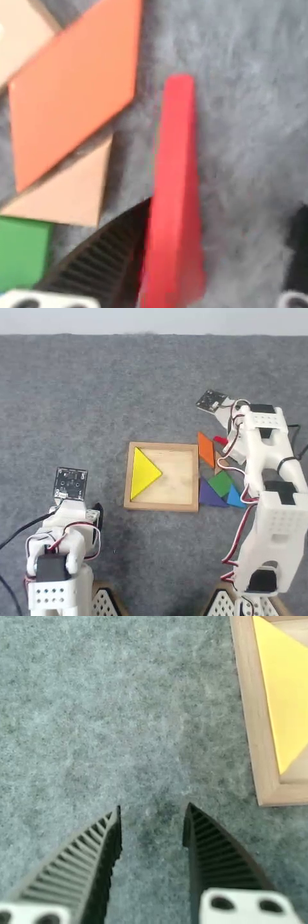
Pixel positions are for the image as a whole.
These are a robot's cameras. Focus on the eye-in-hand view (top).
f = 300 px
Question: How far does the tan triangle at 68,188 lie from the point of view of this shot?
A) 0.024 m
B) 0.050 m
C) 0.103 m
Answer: C

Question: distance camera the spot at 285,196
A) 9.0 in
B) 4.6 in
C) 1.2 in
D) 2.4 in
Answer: B

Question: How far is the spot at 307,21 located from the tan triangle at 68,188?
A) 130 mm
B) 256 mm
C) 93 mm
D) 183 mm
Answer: C

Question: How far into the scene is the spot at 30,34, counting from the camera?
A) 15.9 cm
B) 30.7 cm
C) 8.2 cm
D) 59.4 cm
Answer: C

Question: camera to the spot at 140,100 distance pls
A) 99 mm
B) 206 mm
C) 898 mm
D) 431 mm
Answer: A

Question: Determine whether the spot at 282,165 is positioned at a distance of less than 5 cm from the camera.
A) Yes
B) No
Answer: B

